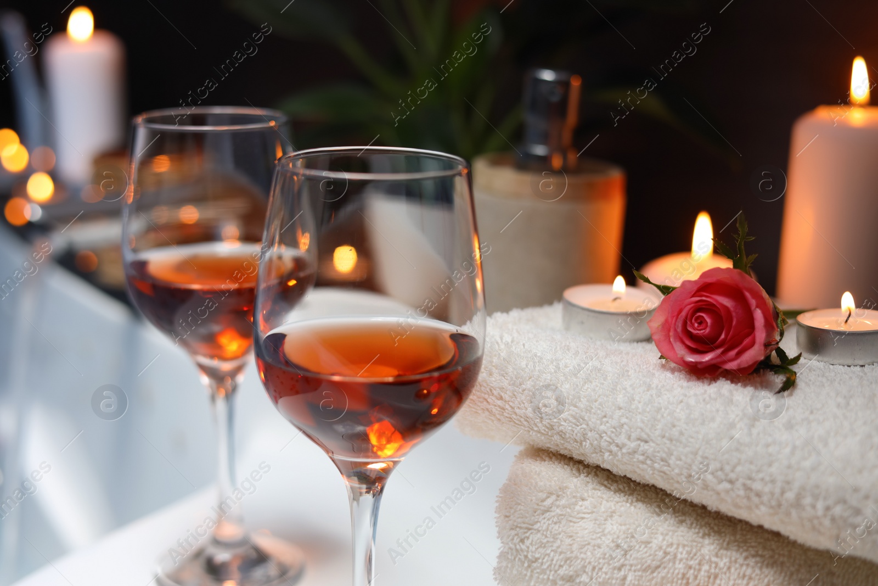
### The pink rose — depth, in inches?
around 16.6 inches

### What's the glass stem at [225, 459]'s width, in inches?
around 0.3 inches

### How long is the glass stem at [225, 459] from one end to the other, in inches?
around 3.1 inches

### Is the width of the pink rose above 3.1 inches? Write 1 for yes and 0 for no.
0

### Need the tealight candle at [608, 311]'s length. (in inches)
around 1.5 inches

